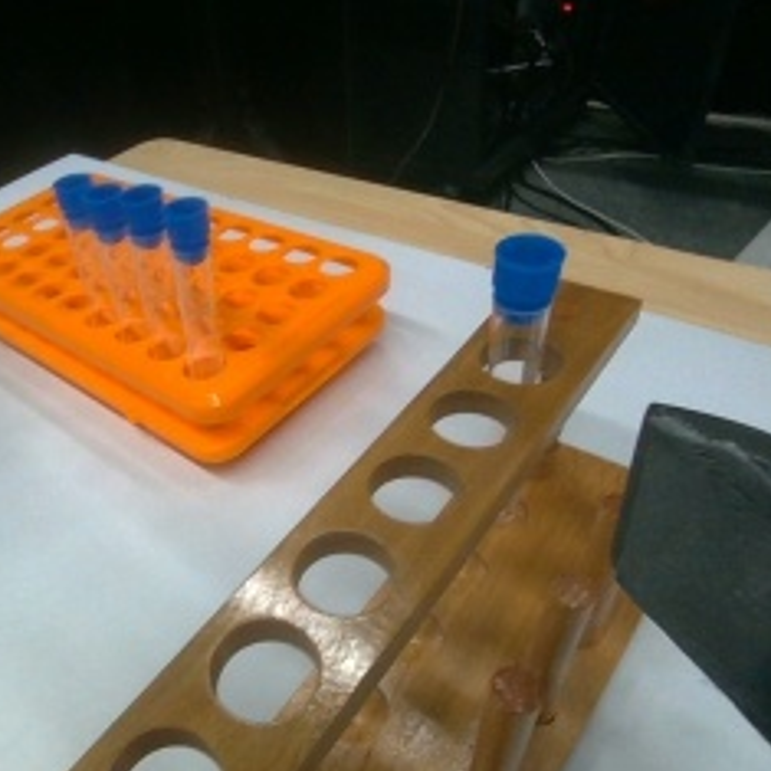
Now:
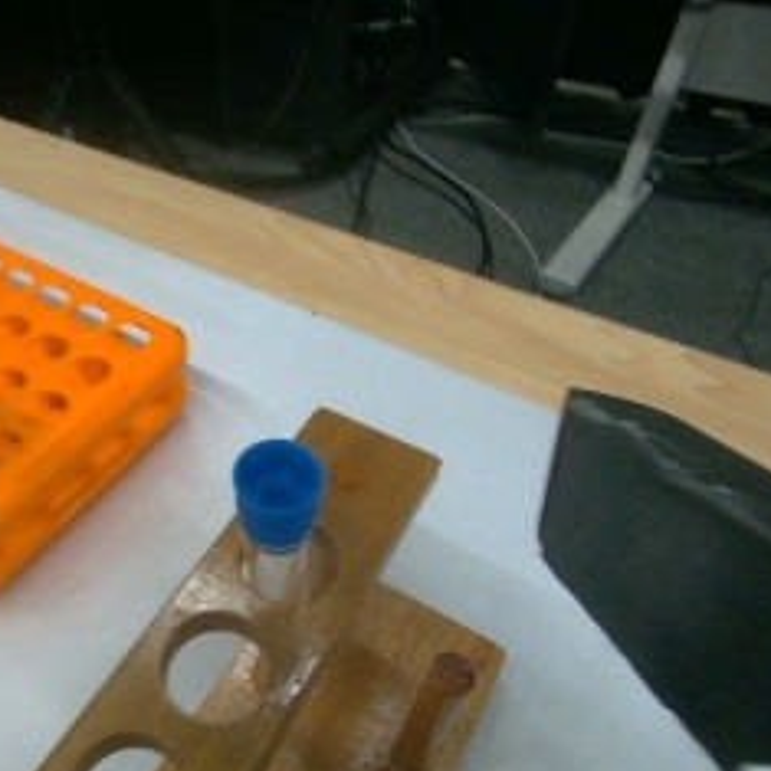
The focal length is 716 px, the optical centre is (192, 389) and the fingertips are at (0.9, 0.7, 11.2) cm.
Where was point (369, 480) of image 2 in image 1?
[580, 315]
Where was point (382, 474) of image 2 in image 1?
[591, 310]
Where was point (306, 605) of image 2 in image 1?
[537, 385]
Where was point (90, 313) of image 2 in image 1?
[298, 254]
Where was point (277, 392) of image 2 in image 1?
[462, 325]
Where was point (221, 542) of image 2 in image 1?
[461, 353]
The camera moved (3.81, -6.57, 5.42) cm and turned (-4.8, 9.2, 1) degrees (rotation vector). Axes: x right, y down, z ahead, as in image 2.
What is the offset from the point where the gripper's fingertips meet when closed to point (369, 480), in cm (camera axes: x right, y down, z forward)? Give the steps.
In image 1: (580, 315)
Lens distortion: small
Corrected for the turn = (580, 315) rotated by (4.8, -9.2, -1) degrees = (444, 255)
Shift in y = 255 - 480 = -225 px
Pixels from centre = 255 - 389 = -134 px
Depth = (focal length * move down - pixels from centre * move ahead) / shift = (716 * (-6.57) - (-134) * 5.42) / (-225) = (-4704.12 - (-726.28)) / (-225) = -3977.84 / (-225) = 17.7 cm
Right of the camera = (x - centre x) * depth / focal length = (369 - 192) * 17.7 / 716 = 4.4 cm
Down from the camera = (y - centre y) * depth / focal length = (480 - 389) * 17.7 / 716 = 2.2 cm
From the fingertips = (right, down, depth) - fingertips = (4.4, 2.2, 17.7) - (0.9, 0.7, 11.2) = (3.5, 1.5, 6.5) cm
Between the fingers? no
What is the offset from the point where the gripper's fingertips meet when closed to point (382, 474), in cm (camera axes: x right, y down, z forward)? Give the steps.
In image 1: (591, 310)
Lens distortion: small
Corrected for the turn = (591, 310) rotated by (4.8, -9.2, -1) degrees = (454, 251)
Shift in y = 251 - 474 = -223 px
Pixels from centre = 251 - 389 = -138 px
Depth = (focal length * move down - pixels from centre * move ahead) / shift = (716 * (-6.57) - (-138) * 5.42) / (-223) = (-4704.12 - (-747.96)) / (-223) = -3956.16 / (-223) = 17.7 cm
Right of the camera = (x - centre x) * depth / focal length = (382 - 192) * 17.7 / 716 = 4.7 cm
Down from the camera = (y - centre y) * depth / focal length = (474 - 389) * 17.7 / 716 = 2.1 cm
From the fingertips = (right, down, depth) - fingertips = (4.7, 2.1, 17.7) - (0.9, 0.7, 11.2) = (3.8, 1.4, 6.5) cm
Between the fingers? no
